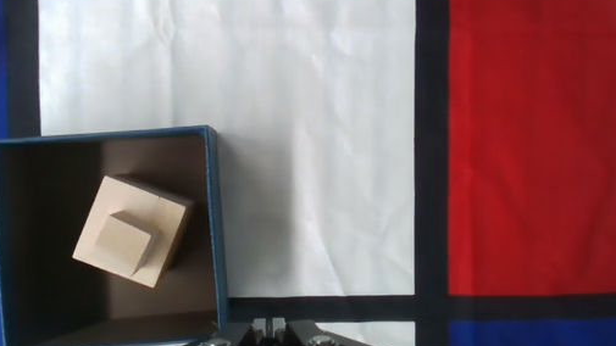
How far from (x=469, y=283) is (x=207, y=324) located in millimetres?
208

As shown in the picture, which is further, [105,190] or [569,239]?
[569,239]

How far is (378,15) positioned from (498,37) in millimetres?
96

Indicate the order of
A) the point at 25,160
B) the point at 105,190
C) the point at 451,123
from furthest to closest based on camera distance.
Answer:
the point at 451,123 → the point at 25,160 → the point at 105,190

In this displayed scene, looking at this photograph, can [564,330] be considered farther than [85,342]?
Yes

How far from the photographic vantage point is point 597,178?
452 millimetres

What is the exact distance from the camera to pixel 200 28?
42.6 cm

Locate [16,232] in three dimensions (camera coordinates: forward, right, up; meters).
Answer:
(0.382, -0.206, -0.042)

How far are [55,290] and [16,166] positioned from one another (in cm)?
10.2

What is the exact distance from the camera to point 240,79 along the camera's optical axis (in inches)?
16.91

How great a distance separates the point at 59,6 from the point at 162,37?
8.2 centimetres

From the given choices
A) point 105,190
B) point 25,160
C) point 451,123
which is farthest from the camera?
point 451,123

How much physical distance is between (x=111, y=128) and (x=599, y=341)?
0.423 meters

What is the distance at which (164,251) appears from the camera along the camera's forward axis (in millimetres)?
373

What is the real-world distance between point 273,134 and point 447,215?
0.497 ft

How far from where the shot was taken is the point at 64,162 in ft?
1.367

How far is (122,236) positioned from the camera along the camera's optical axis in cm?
34.3

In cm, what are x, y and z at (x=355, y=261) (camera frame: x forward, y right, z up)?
(44.0, 3.8, -7.0)

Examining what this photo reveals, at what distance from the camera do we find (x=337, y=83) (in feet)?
1.428

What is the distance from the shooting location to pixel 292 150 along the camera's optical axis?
1.423 feet

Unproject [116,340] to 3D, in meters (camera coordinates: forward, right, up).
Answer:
(0.372, -0.131, -0.115)

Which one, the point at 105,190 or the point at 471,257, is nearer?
the point at 105,190

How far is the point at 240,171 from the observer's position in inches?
16.98
